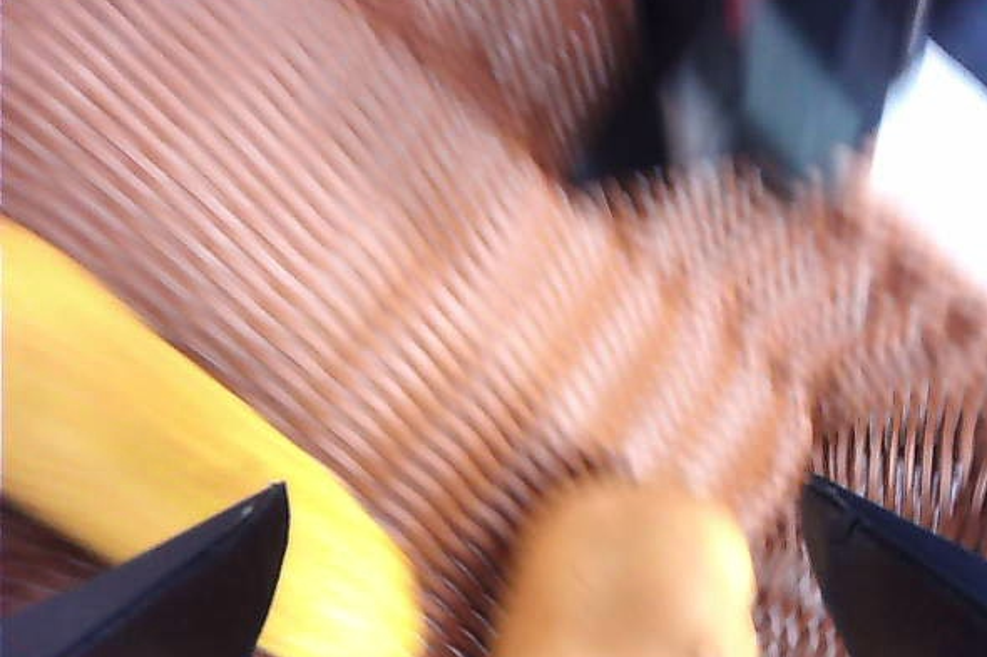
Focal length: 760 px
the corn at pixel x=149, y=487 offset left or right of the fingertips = left: 7.1 centimeters
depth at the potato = 17.4 centimeters
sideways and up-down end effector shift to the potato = right: 1.6 centimeters / down: 5.0 centimeters
